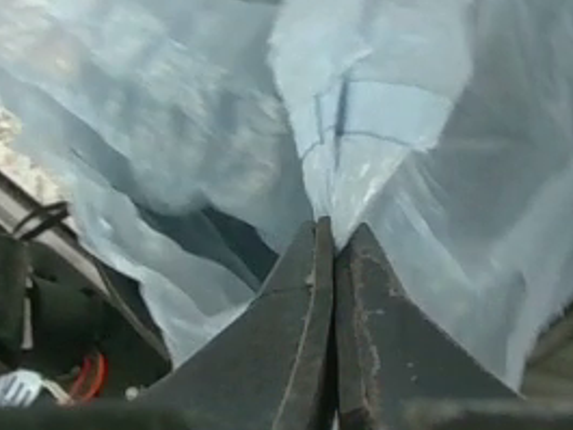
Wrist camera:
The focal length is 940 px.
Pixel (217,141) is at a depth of 30 cm.
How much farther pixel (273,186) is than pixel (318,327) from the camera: 20 cm.
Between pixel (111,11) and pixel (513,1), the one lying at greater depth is pixel (111,11).
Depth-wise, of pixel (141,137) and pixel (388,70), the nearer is pixel (388,70).
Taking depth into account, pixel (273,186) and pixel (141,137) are 5 cm apart.
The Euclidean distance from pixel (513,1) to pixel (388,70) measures 9 cm.
